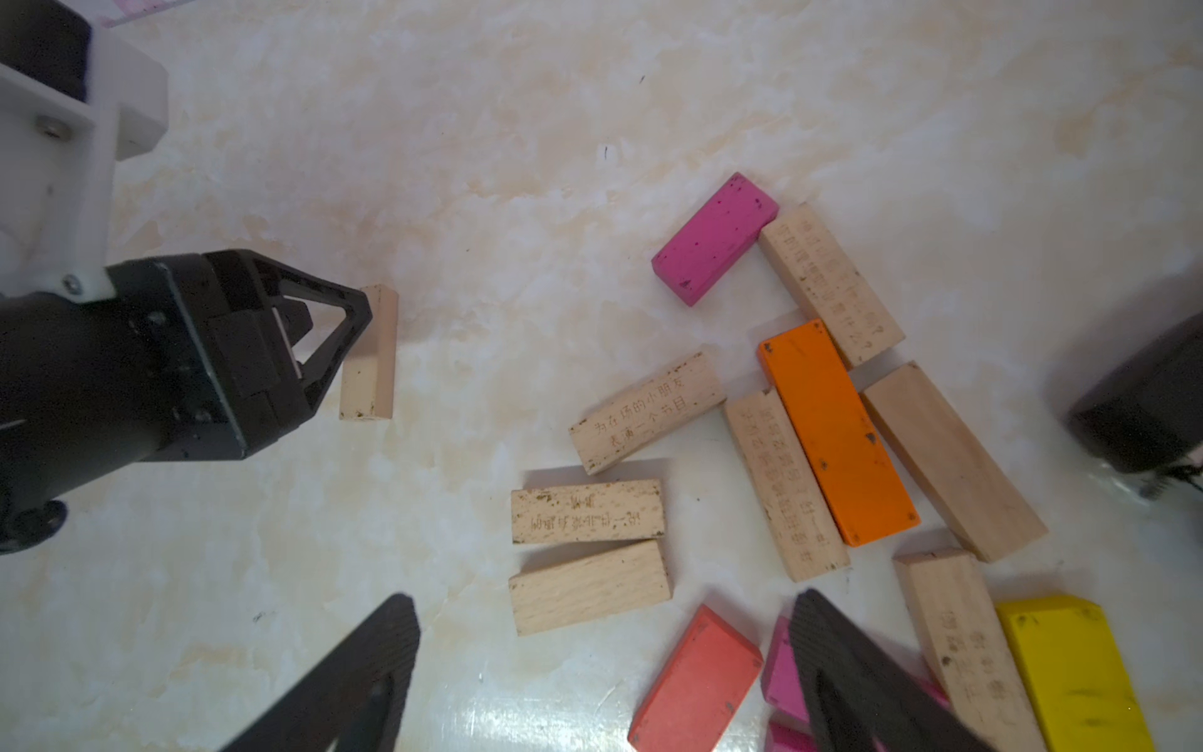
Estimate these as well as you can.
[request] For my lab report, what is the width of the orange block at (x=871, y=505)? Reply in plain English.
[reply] The width across the orange block at (x=871, y=505) works out to 3.0 centimetres.
